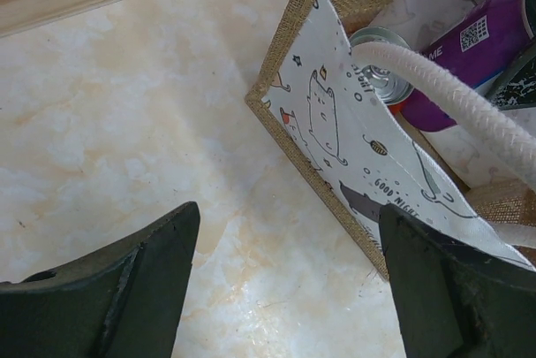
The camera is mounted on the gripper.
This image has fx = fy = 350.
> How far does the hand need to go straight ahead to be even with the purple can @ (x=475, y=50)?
9.4 cm
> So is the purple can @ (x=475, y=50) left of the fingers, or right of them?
right
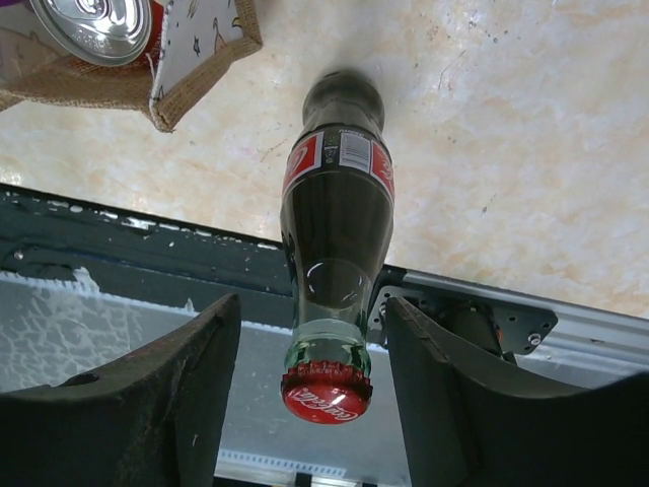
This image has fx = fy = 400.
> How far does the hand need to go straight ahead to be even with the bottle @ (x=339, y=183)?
5.3 cm
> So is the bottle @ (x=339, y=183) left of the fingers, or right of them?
right
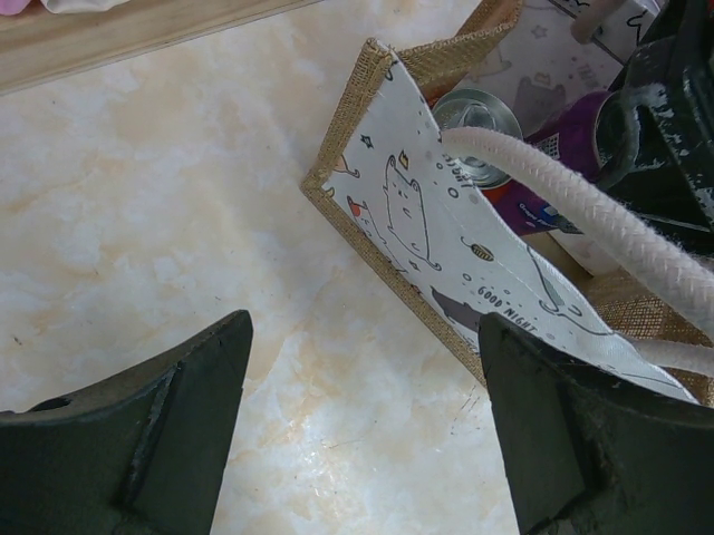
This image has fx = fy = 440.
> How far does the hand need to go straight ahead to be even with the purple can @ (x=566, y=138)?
10.2 cm
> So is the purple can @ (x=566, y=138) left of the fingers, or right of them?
right
